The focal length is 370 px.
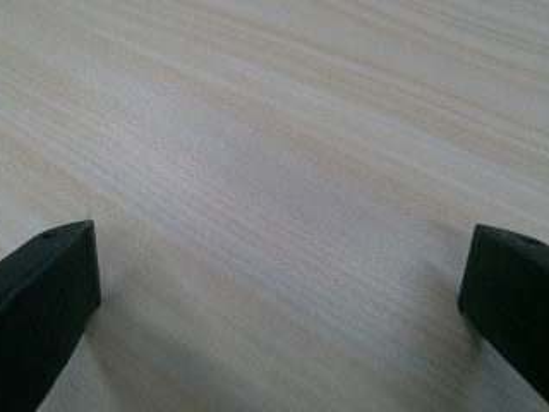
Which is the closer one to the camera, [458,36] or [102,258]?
[102,258]

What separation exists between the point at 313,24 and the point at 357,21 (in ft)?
0.06

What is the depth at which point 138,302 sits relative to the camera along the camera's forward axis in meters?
0.10

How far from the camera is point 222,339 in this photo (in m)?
0.09

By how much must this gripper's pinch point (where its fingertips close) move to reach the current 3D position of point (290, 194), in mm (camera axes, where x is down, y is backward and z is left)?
(-10, -1, -6)

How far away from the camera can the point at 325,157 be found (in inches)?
4.75

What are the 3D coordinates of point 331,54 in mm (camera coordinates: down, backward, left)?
(-57, -142, -21)

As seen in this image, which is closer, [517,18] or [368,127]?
[368,127]

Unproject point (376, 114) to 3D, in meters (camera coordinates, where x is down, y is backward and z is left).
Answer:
(-0.031, -0.130, -0.034)

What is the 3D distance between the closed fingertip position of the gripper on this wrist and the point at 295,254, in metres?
0.01

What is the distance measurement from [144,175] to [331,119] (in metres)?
0.06

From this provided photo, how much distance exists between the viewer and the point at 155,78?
0.13 meters

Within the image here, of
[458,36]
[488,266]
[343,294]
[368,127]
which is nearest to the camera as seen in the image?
[488,266]

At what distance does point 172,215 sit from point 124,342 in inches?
1.44

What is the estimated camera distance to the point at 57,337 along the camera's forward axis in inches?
2.49

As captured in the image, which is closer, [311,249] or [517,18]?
[311,249]

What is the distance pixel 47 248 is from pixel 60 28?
11.7 cm

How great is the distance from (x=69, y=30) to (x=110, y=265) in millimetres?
101

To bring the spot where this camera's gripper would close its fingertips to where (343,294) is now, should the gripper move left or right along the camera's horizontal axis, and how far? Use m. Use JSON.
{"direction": "right", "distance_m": 0.020}

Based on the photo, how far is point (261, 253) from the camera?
10.4 centimetres

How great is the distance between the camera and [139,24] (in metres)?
0.14

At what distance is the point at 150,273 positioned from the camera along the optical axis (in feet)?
0.32

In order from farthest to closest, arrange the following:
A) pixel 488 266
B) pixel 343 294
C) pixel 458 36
pixel 458 36 > pixel 343 294 > pixel 488 266

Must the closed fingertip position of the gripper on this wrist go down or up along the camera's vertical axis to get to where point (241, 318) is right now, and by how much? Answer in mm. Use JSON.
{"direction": "down", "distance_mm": 22}

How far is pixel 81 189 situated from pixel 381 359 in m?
0.10

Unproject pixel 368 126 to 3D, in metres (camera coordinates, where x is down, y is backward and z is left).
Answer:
(-0.027, -0.128, -0.031)

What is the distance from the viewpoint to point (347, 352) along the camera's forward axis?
0.09 metres
